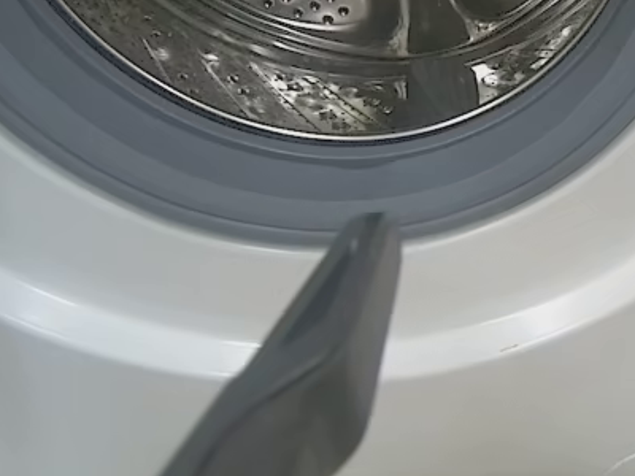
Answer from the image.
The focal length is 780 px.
### Estimate the distance from the camera to the spot at (118, 362). Answer in a sentence.
The distance from the camera to the spot at (118, 362) comes out to 42.9 centimetres.

### the depth at the spot at (42, 211)? Answer in a sentence.
The camera is separated from the spot at (42, 211) by 39.8 centimetres.

### Can you tell how far the spot at (615, 207) is from the camera? Answer in a sentence.
Looking through the camera, the spot at (615, 207) is about 37.0 centimetres away.

